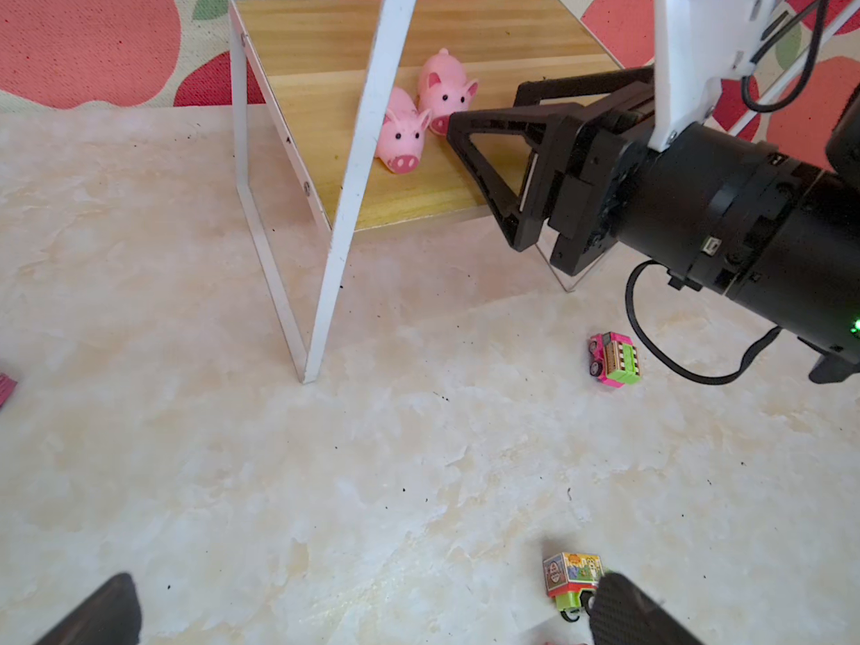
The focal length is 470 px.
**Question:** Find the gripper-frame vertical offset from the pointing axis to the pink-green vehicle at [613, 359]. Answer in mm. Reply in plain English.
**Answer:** The gripper's vertical error to the pink-green vehicle at [613, 359], expressed in its own frame, is 117 millimeters down.

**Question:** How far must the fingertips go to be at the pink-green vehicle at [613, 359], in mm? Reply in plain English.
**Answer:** Straight-line range from the fingertips to the pink-green vehicle at [613, 359]: 377 millimeters.

